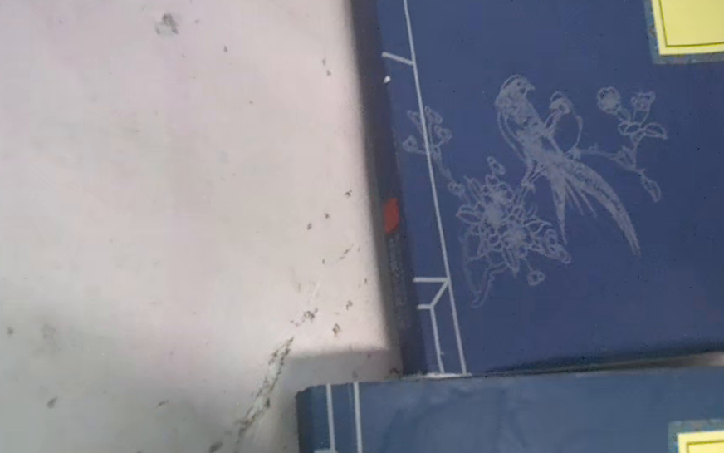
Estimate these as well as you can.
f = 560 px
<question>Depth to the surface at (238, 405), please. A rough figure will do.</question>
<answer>Maybe 10 cm.</answer>
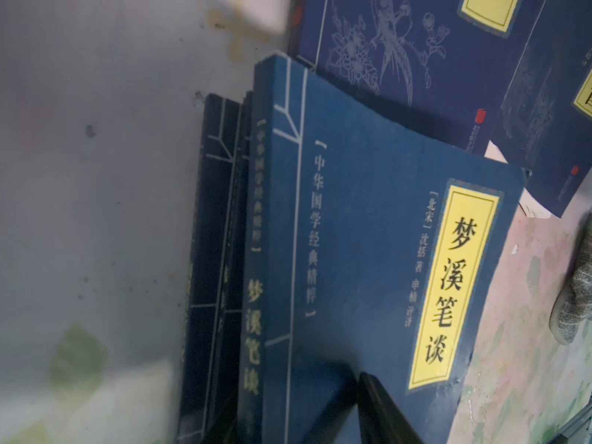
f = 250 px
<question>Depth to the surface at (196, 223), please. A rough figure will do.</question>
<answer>Maybe 9 cm.</answer>
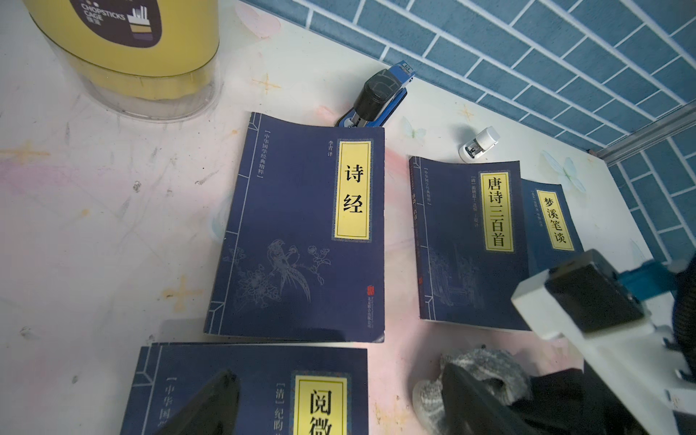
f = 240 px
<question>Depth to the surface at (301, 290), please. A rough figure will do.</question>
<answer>Maybe 19 cm.</answer>
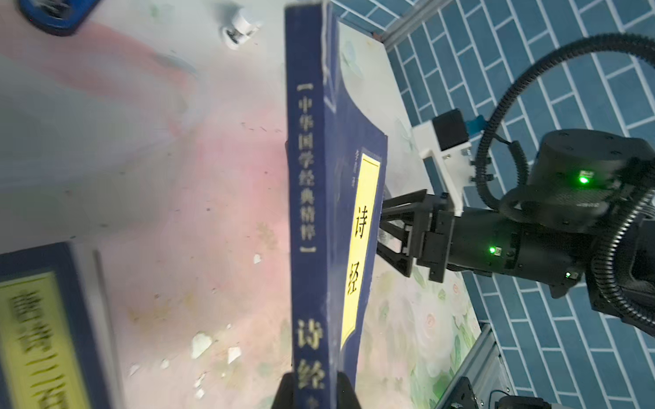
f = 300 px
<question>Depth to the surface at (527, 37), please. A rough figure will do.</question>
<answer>Maybe 62 cm.</answer>
